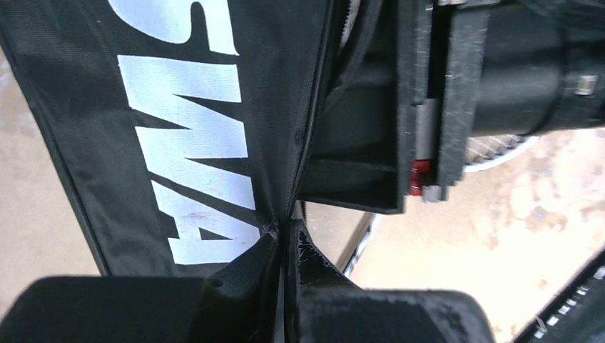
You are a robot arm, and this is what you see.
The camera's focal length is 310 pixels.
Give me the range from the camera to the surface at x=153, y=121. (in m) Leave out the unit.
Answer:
0.189
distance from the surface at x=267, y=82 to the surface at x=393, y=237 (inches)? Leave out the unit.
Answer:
6.8
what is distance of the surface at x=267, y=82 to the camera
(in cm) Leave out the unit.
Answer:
17.3
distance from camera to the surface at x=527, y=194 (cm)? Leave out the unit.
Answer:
27.3
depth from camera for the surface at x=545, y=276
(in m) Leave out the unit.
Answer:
0.301
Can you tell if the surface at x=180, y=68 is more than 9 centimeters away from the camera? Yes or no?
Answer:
yes
